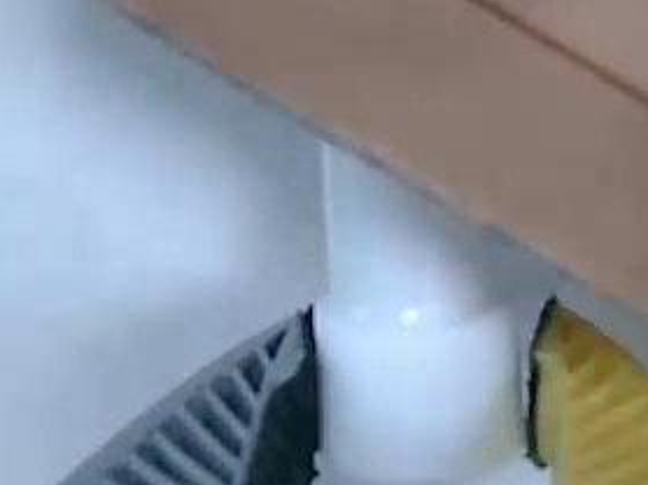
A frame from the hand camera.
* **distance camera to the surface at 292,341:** 12.2cm.
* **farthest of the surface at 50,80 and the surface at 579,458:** The surface at 50,80.
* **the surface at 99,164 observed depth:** 13.4cm.
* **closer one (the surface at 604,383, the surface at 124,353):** The surface at 604,383.
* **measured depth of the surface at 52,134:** 13.3cm.
